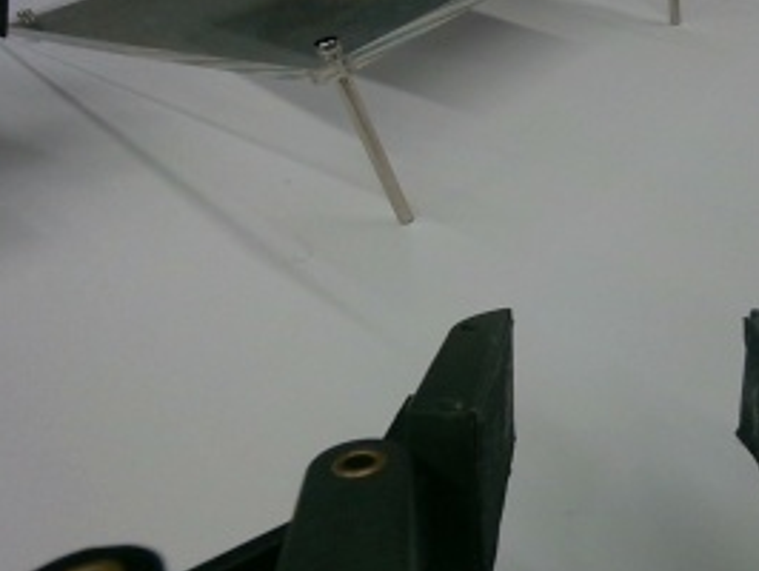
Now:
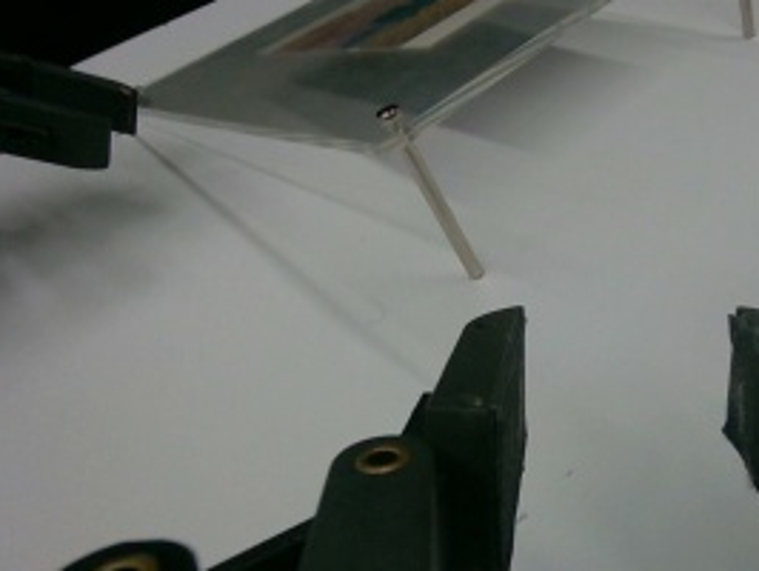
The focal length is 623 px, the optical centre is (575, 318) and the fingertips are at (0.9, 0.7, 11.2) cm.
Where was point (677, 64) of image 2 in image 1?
[605, 41]
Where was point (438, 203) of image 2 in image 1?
[372, 143]
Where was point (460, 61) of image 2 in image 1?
[401, 5]
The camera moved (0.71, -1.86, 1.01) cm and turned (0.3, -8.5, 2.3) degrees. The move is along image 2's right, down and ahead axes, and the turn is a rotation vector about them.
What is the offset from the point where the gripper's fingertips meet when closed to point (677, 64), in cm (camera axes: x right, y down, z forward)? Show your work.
In image 1: (605, 41)
Lens distortion: small
Without the rotation = (605, 41) rotated by (-0.3, 8.5, -2.3) degrees = (687, 37)
Disparity in y = 37 - 64 = -27 px
Pixels from centre = 37 - 318 = -281 px
Depth = (focal length * move down - pixels from centre * move ahead) / disparity = (623 * (-1.86) - (-281) * 1.01) / (-27) = (-1158.78 - (-283.81)) / (-27) = -874.97 / (-27) = 32.4 cm
Right of the camera = (x - centre x) * depth / focal length = (677 - 575) * 32.4 / 623 = 5.3 cm
Down from the camera = (y - centre y) * depth / focal length = (64 - 318) * 32.4 / 623 = -13.2 cm
From the fingertips = (right, down, depth) - fingertips = (5.3, -13.2, 32.4) - (0.9, 0.7, 11.2) = (4.4, -13.9, 21.2) cm
Between the fingers? no
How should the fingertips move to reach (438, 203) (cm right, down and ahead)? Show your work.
In image 1: (372, 143)
Lens distortion: small
Without the rotation = (372, 143) rotated by (-0.3, 8.5, -2.3) degrees = (464, 159)
Disparity in y = 159 - 203 = -44 px
Pixels from centre = 159 - 318 = -159 px
Depth = (focal length * move down - pixels from centre * move ahead) / disparity = (623 * (-1.86) - (-159) * 1.01) / (-44) = (-1158.78 - (-160.59)) / (-44) = -998.19 / (-44) = 22.7 cm
Right of the camera = (x - centre x) * depth / focal length = (438 - 575) * 22.7 / 623 = -5.0 cm
Down from the camera = (y - centre y) * depth / focal length = (203 - 318) * 22.7 / 623 = -4.2 cm
From the fingertips = (right, down, depth) - fingertips = (-5.0, -4.2, 22.7) - (0.9, 0.7, 11.2) = (-5.9, -4.9, 11.5) cm
Between the fingers? no
